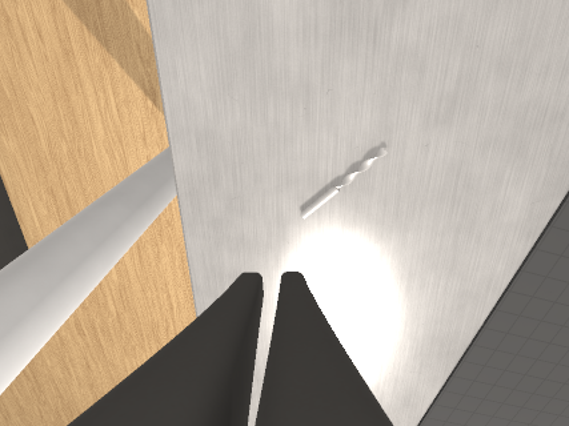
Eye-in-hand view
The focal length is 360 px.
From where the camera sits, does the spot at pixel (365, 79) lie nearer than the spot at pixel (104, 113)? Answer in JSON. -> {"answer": true}
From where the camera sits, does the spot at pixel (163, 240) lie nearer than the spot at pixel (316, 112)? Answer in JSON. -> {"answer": false}
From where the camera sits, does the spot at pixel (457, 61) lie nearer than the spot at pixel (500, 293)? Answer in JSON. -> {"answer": true}
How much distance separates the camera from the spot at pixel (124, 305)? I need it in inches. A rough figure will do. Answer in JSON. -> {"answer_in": 55}
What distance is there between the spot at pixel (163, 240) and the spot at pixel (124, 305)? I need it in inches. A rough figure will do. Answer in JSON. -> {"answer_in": 14}
